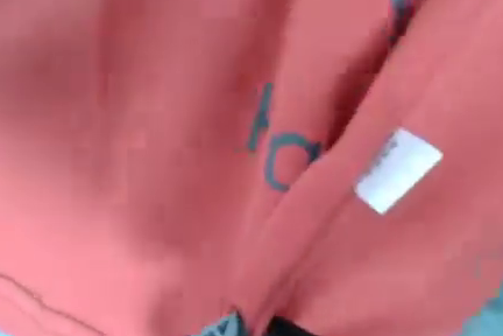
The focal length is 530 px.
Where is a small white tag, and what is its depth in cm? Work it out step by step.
Position in the image: (396, 169)
Endpoints: (370, 206), (422, 139)
Size in pixels = √((422 - 370)² + (206 - 139)²) = 85 px
True size ≈ 2.3 cm
Distance = focal length · true size / size in pixels = 530 · 2.3 / 85 = 14.3 cm
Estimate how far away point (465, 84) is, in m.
0.137
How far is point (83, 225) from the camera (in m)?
0.146
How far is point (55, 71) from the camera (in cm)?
13.1
